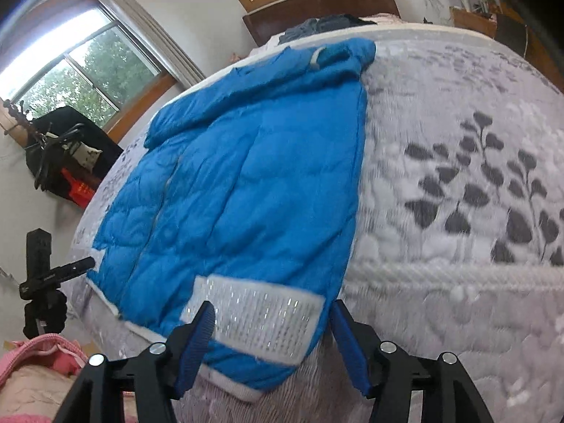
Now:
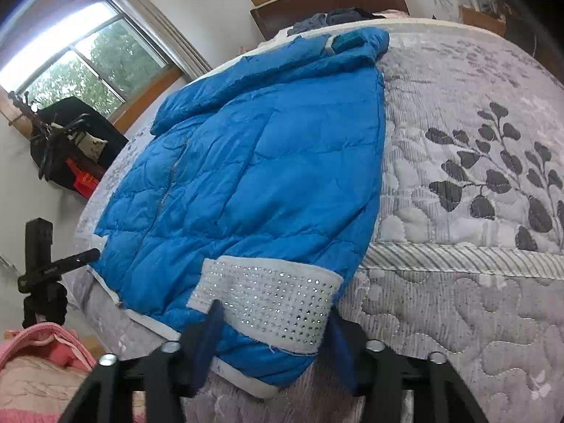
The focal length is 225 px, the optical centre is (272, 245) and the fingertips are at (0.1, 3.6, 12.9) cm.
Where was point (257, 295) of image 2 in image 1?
[243, 313]
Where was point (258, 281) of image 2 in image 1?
[243, 300]
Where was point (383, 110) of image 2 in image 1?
[363, 129]
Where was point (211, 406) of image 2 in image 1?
[206, 408]
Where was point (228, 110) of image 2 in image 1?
[217, 129]
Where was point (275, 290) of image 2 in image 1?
[259, 309]
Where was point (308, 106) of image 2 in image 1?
[292, 125]
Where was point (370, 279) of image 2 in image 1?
[345, 295]
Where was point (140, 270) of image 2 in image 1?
[138, 285]
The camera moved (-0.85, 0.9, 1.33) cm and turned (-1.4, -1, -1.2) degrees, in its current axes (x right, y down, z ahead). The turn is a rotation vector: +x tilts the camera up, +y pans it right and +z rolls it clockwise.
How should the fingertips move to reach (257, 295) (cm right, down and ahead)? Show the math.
Same point in image 1: (243, 313)
Lens distortion: too large to triangulate
Estimated depth ≈ 11.6 cm
Right of the camera = (x - centre x) · depth / focal length = (257 - 272) · 11.6 / 225 = -0.8 cm
Down from the camera = (y - centre y) · depth / focal length = (295 - 245) · 11.6 / 225 = 2.6 cm
Offset = (right, down, depth) - fingertips = (-0.8, 2.6, 11.6) - (0.1, 3.6, 12.9) = (-0.9, -1.0, -1.3) cm
Between the fingers? maybe
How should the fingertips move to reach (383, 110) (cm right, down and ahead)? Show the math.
Same point in image 1: (363, 129)
Lens distortion: too large to triangulate
Estimated depth ≈ 14.7 cm
Right of the camera ≈ 9.4 cm
Down from the camera ≈ -11.4 cm
Offset = (right, down, depth) - fingertips = (9.4, -11.4, 14.7) - (0.1, 3.6, 12.9) = (9.3, -15.0, 1.8) cm
Between the fingers? no
